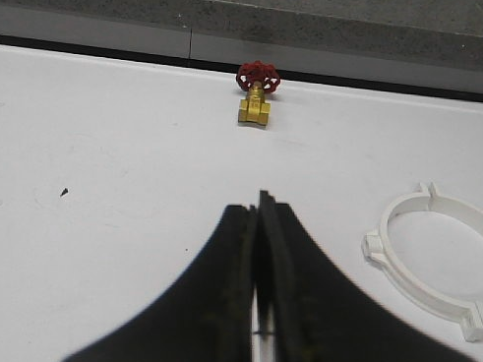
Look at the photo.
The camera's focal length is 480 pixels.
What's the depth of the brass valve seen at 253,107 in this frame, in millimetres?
about 531 mm
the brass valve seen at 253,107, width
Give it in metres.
about 0.03 m
